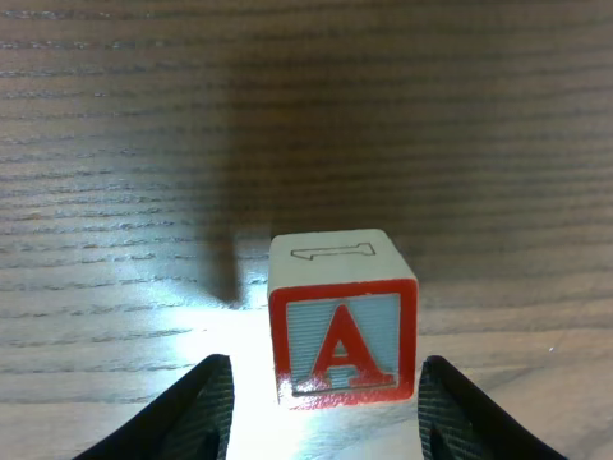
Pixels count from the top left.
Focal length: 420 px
depth to the surface at column 282, row 341 ... 8 cm.
farther from viewpoint the surface at column 381, row 21 vs the surface at column 67, row 349 ... The surface at column 67, row 349.
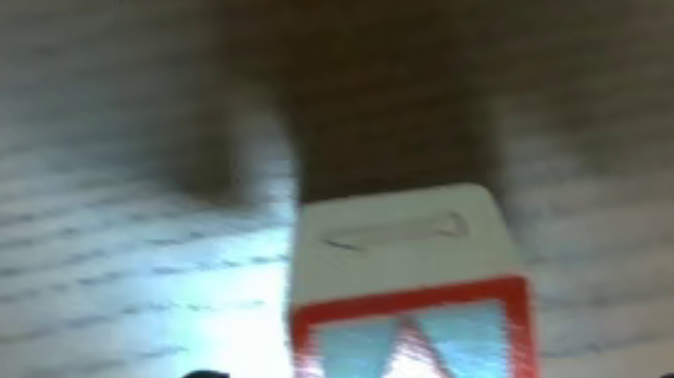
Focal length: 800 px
depth to the surface at column 455, row 174 ... 12 cm.
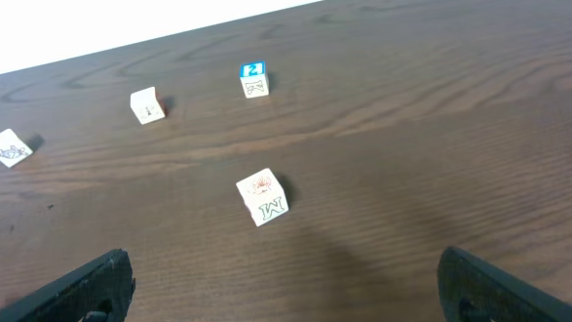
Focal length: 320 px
depth to the surface at column 522, row 70 ... 34 cm.
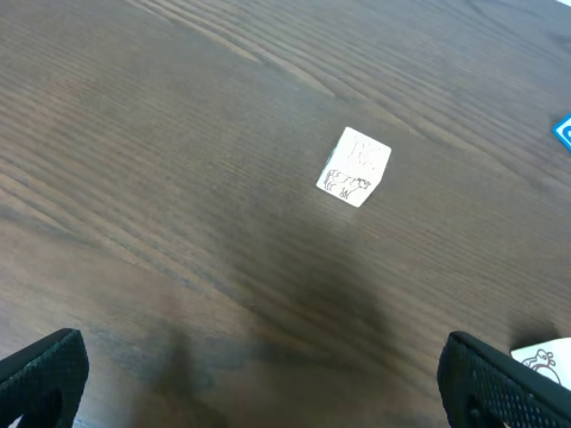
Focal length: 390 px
depth to the surface at column 290, row 277 ... 21 cm.
